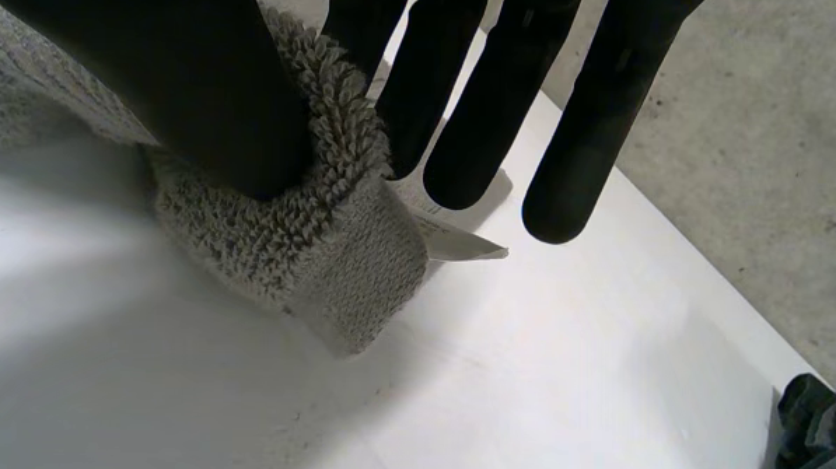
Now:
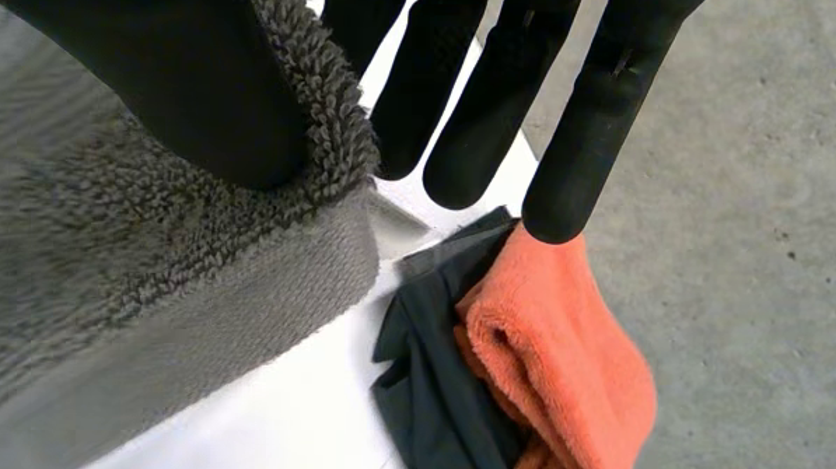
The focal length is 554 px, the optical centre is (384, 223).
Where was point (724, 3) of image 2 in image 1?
out of view
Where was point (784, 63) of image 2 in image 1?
out of view
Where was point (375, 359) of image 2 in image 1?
out of view
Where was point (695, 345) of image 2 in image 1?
out of view
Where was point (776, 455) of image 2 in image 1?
out of view
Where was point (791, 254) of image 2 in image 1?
out of view
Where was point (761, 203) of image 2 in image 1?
out of view
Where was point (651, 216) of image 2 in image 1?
out of view
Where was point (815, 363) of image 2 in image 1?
out of view
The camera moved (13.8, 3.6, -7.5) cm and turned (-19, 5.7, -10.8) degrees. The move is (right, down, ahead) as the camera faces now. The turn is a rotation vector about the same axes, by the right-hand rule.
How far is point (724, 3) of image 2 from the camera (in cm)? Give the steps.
Same point in image 1: out of view, so can't triangulate
Estimated depth ≈ 61.3 cm
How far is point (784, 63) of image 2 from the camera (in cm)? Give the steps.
Same point in image 1: out of view, so can't triangulate
Estimated depth ≈ 60.7 cm
